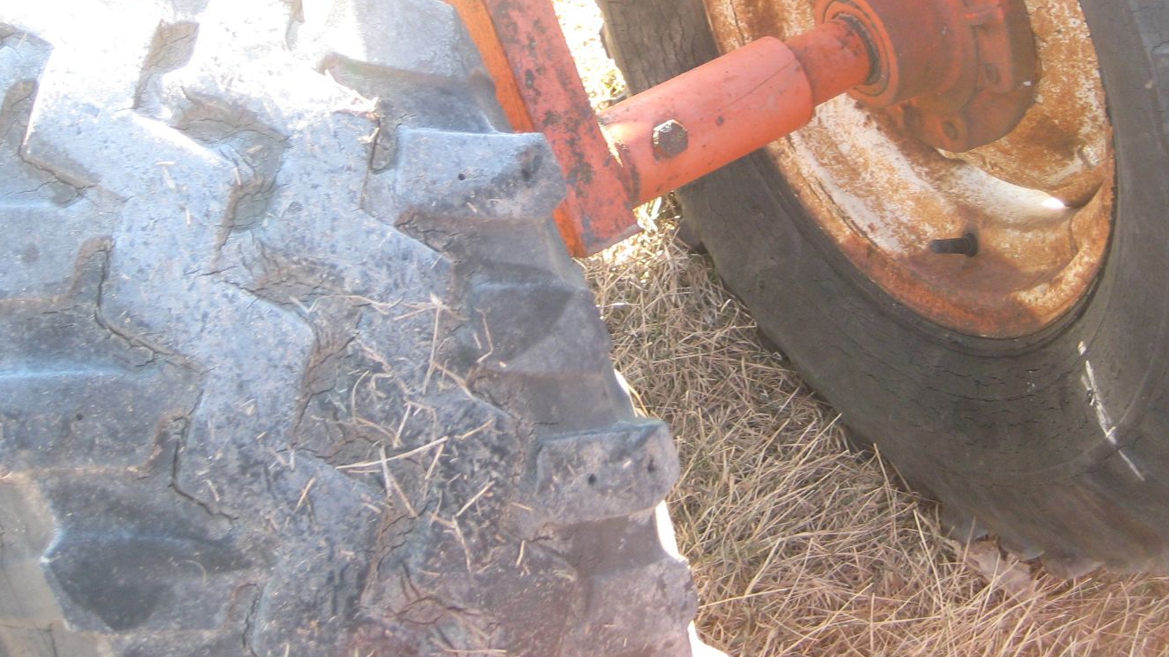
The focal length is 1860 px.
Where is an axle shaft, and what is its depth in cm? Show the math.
Pixel: (732, 105)
Edges: (619, 159), (864, 43)
Size in pixels = sqrt((864 - 619)**2 + (159 - 43)**2) = 271 px
Real size ~ 16.2 cm
Distance = focal length * real size / size in pixels = 1860 * 16.2 / 271 = 111.2 cm
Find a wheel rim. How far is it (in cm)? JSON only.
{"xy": [849, 149], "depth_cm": 132.8}
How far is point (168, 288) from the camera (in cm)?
82.8
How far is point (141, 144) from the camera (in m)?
0.848
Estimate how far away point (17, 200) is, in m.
0.839
